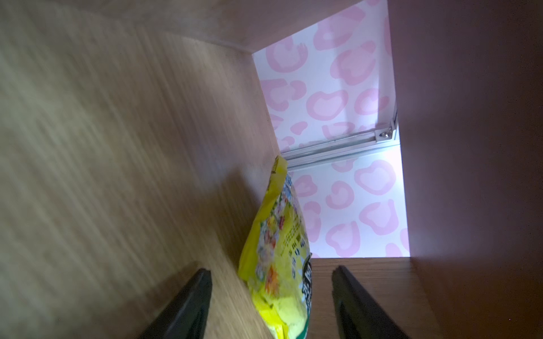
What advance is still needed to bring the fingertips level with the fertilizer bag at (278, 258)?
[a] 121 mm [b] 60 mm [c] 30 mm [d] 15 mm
[c]
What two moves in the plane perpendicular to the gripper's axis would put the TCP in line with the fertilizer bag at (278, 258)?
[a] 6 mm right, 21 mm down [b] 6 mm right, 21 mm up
[a]
